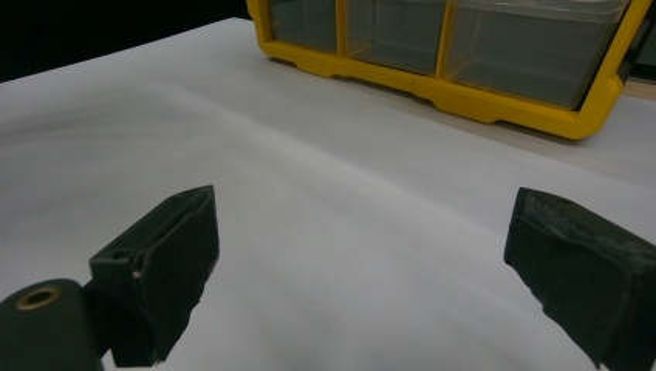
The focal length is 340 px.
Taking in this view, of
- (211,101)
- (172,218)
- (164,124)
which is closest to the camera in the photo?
(172,218)

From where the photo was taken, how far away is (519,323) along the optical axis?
16.4cm

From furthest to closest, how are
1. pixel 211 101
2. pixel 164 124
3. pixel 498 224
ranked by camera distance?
pixel 211 101
pixel 164 124
pixel 498 224

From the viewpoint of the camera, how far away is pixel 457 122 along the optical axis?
30.9 centimetres

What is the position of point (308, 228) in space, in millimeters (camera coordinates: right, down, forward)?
(-12, 28, 222)

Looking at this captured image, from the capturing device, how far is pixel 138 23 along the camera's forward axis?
2.013 feet

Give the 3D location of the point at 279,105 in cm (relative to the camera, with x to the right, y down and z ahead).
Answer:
(-5.1, -8.5, 36.0)

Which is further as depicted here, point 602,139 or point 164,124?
point 164,124

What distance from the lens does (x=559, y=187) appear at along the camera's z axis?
23.5 centimetres

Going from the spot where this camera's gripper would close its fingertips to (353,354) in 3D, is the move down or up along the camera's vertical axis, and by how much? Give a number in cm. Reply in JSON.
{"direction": "down", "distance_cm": 7.4}

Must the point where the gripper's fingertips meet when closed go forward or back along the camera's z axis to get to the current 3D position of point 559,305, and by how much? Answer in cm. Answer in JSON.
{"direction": "back", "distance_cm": 4.5}

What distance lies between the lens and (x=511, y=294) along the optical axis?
0.577ft

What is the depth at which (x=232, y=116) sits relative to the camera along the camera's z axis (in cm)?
34.8

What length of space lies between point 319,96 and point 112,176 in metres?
0.214

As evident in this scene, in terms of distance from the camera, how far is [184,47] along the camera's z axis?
0.537 m

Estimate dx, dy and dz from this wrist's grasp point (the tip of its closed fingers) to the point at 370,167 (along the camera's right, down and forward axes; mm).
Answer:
(25, -20, 154)

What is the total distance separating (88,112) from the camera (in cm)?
37.8

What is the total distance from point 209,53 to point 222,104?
187 millimetres

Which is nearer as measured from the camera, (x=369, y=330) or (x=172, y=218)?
(x=172, y=218)

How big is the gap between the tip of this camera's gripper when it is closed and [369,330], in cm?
8.6

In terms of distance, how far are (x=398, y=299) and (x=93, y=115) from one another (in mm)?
380

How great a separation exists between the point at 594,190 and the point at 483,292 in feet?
0.413

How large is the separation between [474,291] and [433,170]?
0.105 metres

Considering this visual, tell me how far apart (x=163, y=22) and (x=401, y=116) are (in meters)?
0.555

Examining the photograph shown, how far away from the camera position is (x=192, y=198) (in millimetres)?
85

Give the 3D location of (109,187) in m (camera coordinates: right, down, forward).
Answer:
(-0.176, 0.002, 0.269)
